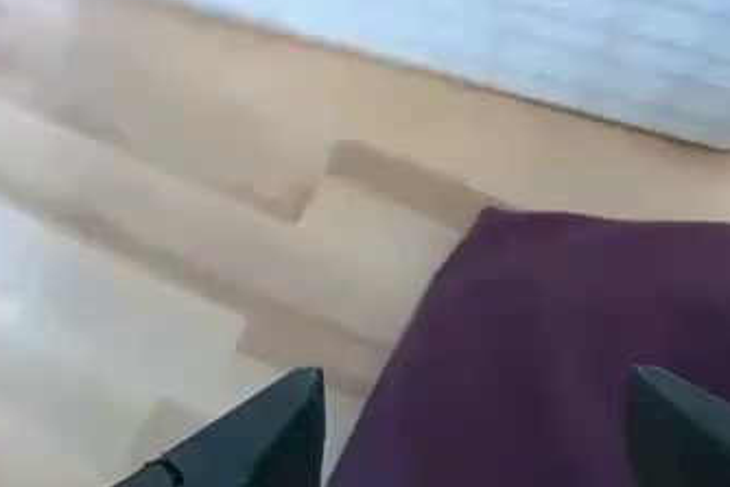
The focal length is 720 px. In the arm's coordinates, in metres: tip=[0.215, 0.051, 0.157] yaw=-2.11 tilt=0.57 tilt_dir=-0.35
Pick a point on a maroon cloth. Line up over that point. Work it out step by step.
Maroon cloth: pixel (512, 420)
Where the gripper would land: (505, 424)
Error right in the image ~ 0.002 m
Error up in the image ~ 0.000 m
Image right, in the arm's axes = (cos(yaw), sin(yaw)) = (cos(-2.11), sin(-2.11)) = (-0.513, -0.858)
Image up, in the arm's axes = (-sin(yaw), cos(yaw)) = (0.858, -0.513)
Move = error right * image right + error up * image up = 0.002 * (-0.513, -0.858) + 0.000 * (0.858, -0.513) = (-0.001, -0.002) m
New position = tip + move = (0.215, 0.051) + (-0.001, -0.002) = (0.214, 0.049) m
Length of the move = sqrt((-0.001)**2 + (-0.002)**2) = 0.002 m
Lined up already (within 0.02 m)? 0.002 < 0.02, so yes
